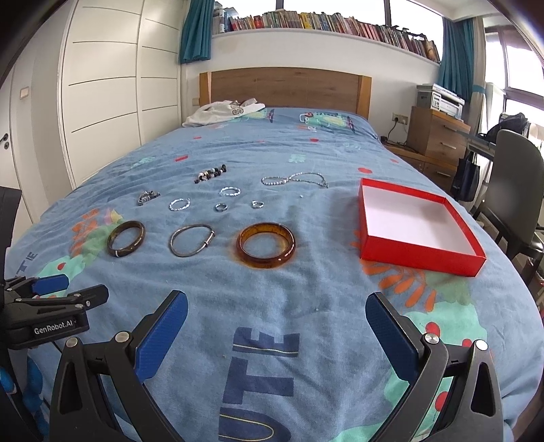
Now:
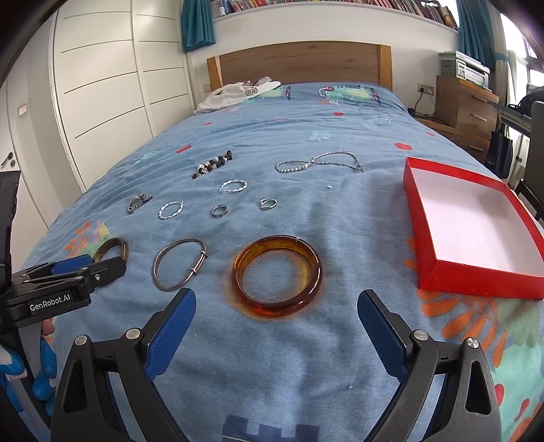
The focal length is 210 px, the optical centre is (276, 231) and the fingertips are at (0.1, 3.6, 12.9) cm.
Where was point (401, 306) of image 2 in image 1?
[346, 266]
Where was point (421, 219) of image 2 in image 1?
[362, 218]
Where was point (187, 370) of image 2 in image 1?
[206, 302]
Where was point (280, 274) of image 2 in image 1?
[268, 245]
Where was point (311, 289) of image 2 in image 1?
[288, 253]
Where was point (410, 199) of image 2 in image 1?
[360, 207]
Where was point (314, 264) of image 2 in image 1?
[290, 240]
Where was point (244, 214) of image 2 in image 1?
[240, 210]
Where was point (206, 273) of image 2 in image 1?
[215, 245]
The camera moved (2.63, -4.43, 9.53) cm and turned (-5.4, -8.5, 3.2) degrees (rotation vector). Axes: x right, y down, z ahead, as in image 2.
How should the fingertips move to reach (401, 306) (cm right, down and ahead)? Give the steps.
In image 1: (346, 266)
Lens distortion: too large to triangulate
Depth by eye ≈ 13.4 cm
Right of the camera ≈ 9.6 cm
Down from the camera ≈ 5.8 cm
Offset = (right, down, depth) − fingertips = (9.6, 5.8, 13.4) − (0.1, 3.6, 12.9) = (9.5, 2.2, 0.5) cm
Would closing now pinch that exact spot? no
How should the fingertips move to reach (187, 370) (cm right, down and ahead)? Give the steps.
In image 1: (206, 302)
Lens distortion: too large to triangulate
Depth by eye ≈ 11.8 cm
Right of the camera ≈ -6.4 cm
Down from the camera ≈ 10.0 cm
Offset = (right, down, depth) − fingertips = (-6.4, 10.0, 11.8) − (0.1, 3.6, 12.9) = (-6.5, 6.4, -1.1) cm
Would closing now pinch that exact spot? no
